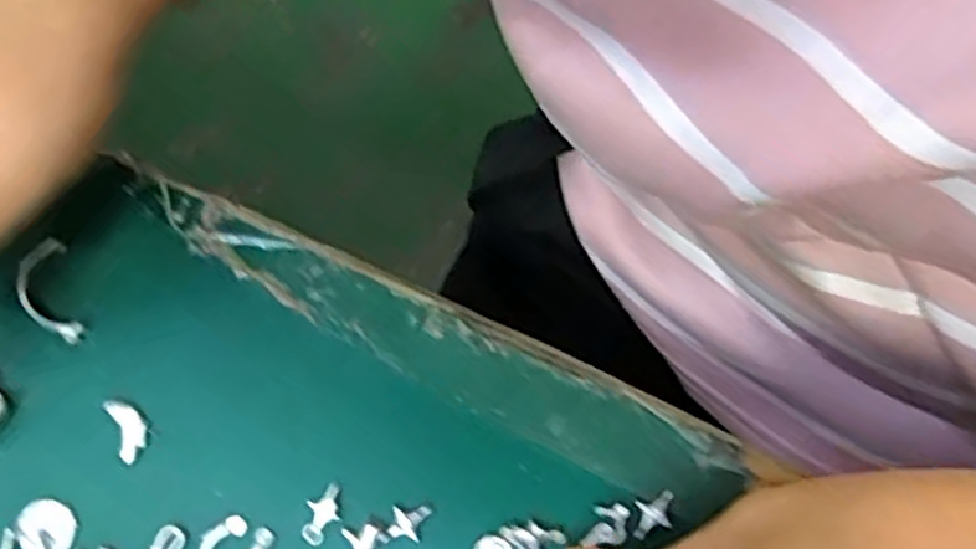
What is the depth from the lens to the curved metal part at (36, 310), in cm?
25.0
